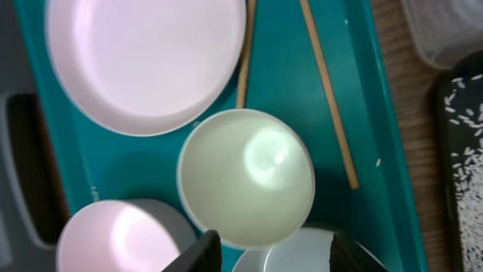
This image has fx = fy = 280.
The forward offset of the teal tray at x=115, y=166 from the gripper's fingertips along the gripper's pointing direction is 16.3 cm.
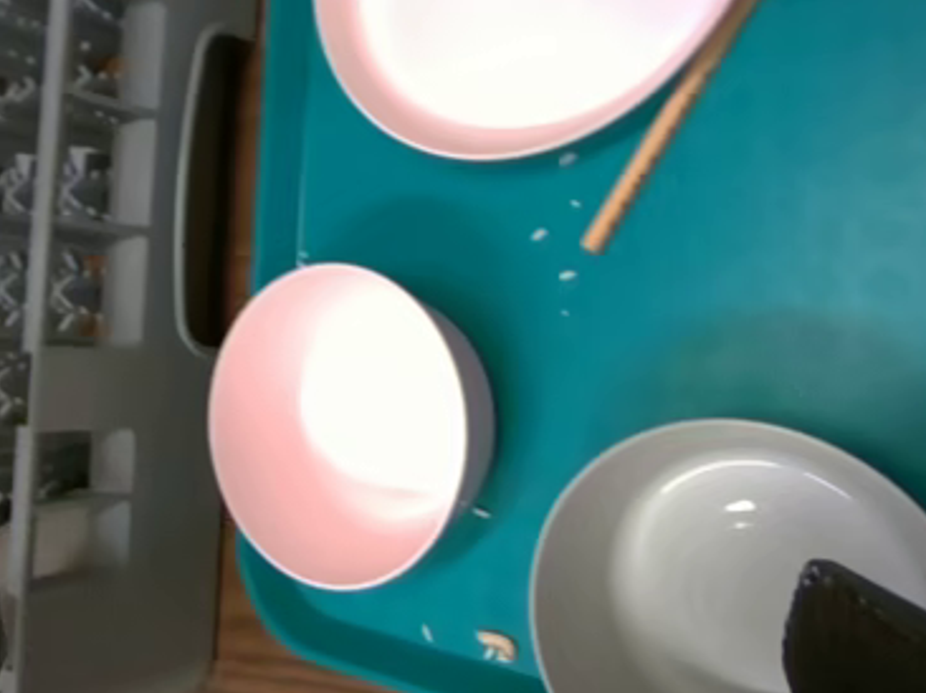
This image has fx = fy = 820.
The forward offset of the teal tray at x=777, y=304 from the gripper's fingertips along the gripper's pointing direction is 17.0 cm.
